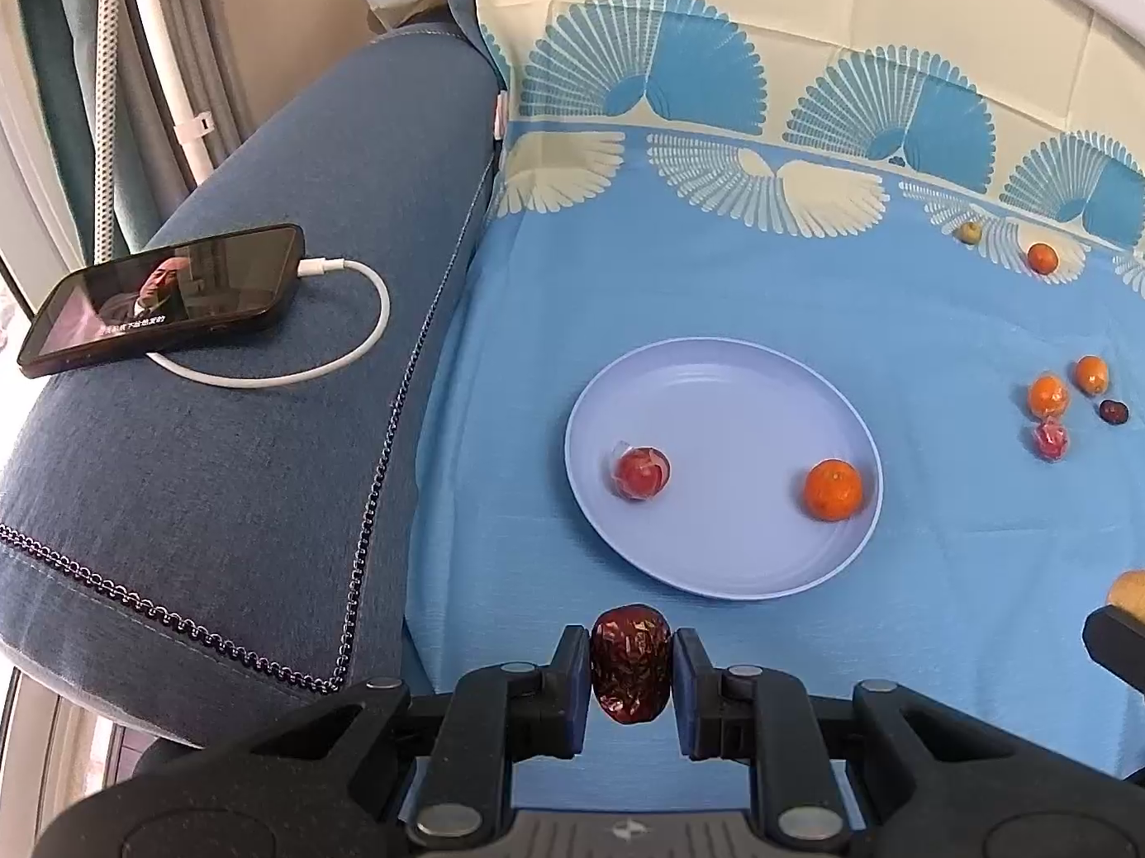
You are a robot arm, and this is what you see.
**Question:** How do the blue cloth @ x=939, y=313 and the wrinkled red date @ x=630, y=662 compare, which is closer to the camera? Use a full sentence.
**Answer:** Of the wrinkled red date @ x=630, y=662 and the blue cloth @ x=939, y=313, the one nearer the lens is the wrinkled red date.

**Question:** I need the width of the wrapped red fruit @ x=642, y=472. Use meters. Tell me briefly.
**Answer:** Width-wise, the wrapped red fruit @ x=642, y=472 comes in at 0.034 meters.

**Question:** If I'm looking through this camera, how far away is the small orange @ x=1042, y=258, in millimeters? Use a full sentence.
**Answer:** The camera is separated from the small orange @ x=1042, y=258 by 550 millimeters.

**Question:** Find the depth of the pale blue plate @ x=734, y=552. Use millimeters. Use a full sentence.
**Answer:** The pale blue plate @ x=734, y=552 appears at a camera distance of 357 millimeters.

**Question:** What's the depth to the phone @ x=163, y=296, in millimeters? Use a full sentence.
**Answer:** The distance between the lens and the phone @ x=163, y=296 is 218 millimeters.

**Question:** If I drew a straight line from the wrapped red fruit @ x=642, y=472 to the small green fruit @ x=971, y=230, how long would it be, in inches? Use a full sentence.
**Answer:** A straight line from the wrapped red fruit @ x=642, y=472 to the small green fruit @ x=971, y=230 would be 20.2 inches long.

